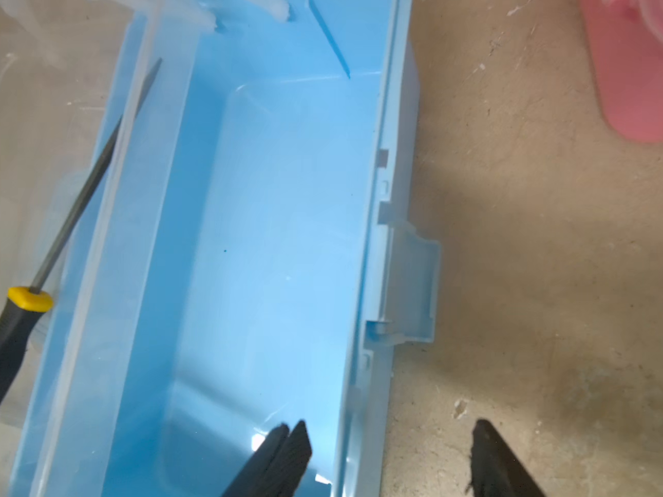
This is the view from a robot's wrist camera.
closest to lens, the spot at pixel (270, 64) or the spot at pixel (418, 370):
The spot at pixel (418, 370)
the spot at pixel (370, 370) depth from viewpoint:
12 centimeters
camera proximity the spot at pixel (264, 179) vs the spot at pixel (167, 126):
The spot at pixel (167, 126)
Euclidean distance the spot at pixel (264, 179) to the spot at pixel (370, 370):
15 centimeters
distance camera to the spot at pixel (169, 469):
22 centimeters
the spot at pixel (632, 414) distance to camera:
14 centimeters
